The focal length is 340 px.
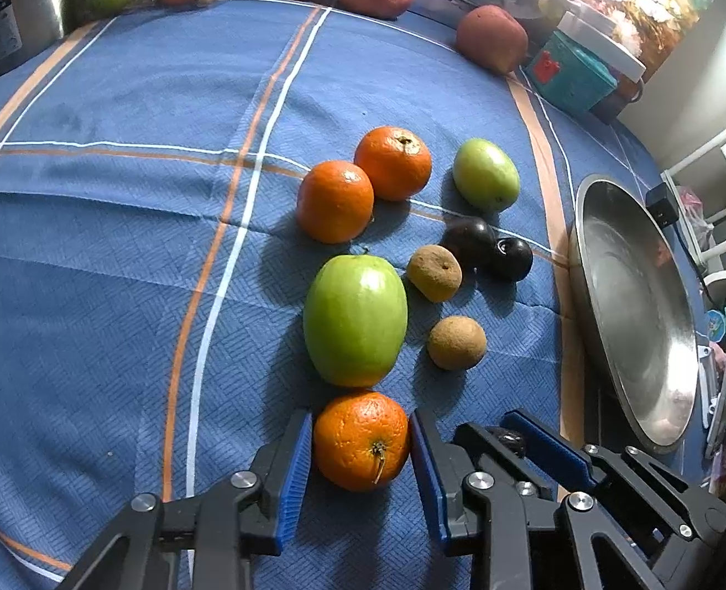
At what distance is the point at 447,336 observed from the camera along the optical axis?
138mm

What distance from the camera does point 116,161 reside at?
134mm

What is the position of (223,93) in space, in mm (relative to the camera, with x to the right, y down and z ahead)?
(-83, -125, 168)

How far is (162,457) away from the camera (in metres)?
0.102

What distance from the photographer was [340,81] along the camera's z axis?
199 mm

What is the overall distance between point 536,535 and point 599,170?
1.212ft

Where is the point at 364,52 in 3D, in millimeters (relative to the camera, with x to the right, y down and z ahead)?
(2, -194, 220)

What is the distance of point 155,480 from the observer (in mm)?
98

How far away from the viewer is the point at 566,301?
196 mm

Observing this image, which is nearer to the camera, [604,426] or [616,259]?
[604,426]

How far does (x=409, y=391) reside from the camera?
0.143 meters

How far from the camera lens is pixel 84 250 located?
0.116 m

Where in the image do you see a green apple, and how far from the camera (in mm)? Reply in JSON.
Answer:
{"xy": [486, 175], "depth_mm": 167}

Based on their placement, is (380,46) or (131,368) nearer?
(131,368)

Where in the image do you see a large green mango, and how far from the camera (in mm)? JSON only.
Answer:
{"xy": [355, 320], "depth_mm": 112}

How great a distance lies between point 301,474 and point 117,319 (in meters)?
0.098

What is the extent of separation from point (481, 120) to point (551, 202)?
82 millimetres

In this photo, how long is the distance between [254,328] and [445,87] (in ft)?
0.773

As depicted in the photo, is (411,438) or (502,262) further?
(502,262)
